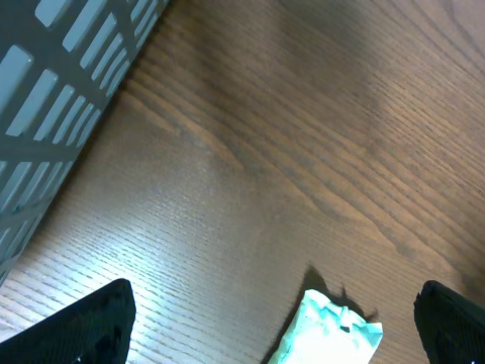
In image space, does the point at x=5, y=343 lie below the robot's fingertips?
Yes.
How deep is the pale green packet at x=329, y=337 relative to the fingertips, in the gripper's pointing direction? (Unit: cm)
11.3 cm more.
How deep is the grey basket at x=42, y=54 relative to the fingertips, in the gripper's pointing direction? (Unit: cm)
4.3 cm more.
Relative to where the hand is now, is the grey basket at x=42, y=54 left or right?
Going by the photo, left.
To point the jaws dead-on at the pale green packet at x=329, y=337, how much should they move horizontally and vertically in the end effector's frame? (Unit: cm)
Move the gripper 4.7 cm to the right and 15.8 cm down.
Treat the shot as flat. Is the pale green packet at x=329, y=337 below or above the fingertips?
The pale green packet at x=329, y=337 appears below the fingertips in the shot.
